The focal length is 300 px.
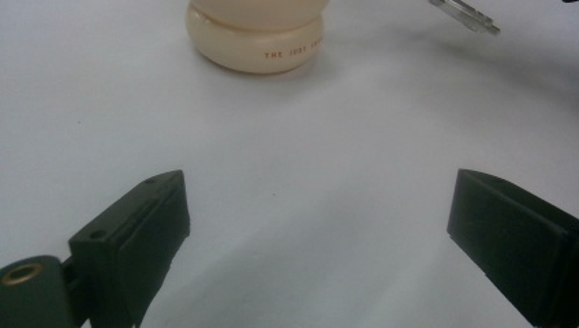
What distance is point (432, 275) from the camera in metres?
0.14

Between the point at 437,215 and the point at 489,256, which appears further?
the point at 437,215

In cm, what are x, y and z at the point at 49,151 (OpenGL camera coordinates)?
(-12.6, 0.7, -15.5)

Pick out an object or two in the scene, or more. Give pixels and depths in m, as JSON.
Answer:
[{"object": "pen", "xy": [464, 14], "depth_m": 0.217}]

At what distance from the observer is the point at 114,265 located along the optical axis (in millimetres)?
58

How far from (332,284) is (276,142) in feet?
0.28

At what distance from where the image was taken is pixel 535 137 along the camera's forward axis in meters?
0.21

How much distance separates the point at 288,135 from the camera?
0.603ft

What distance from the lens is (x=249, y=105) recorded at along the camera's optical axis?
0.643 ft

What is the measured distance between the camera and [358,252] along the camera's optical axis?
0.467ft

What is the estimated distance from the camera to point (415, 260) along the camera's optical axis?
144 millimetres

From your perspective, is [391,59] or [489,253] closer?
[489,253]

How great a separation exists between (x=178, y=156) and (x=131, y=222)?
103 mm

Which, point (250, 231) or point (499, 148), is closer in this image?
point (250, 231)

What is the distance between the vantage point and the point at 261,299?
0.406 ft

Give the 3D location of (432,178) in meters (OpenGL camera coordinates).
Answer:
(0.085, -0.008, -0.177)

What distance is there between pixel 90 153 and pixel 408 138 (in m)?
0.19

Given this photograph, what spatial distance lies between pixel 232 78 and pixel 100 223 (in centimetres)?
16.4
